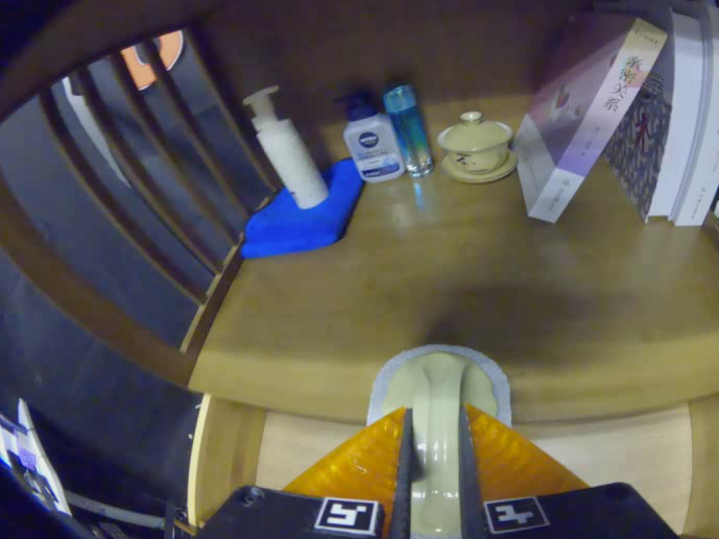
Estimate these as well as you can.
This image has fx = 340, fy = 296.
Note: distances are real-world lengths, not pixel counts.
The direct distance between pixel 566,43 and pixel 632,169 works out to 0.174 meters.
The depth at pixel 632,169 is 0.254 meters.
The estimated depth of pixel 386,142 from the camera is 0.385 meters.
